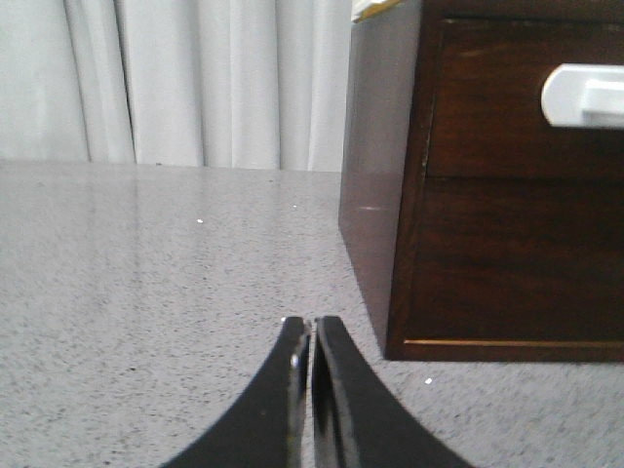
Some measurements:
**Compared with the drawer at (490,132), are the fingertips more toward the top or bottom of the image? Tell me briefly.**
The fingertips are nearer the bottom of the image than the drawer at (490,132).

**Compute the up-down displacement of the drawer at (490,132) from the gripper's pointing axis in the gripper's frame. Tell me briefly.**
0.023 metres up.

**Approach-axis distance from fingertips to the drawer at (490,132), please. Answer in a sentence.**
The drawer at (490,132) is 0.159 metres ahead.

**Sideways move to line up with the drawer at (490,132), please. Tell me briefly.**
0.098 metres to the right, approximately.

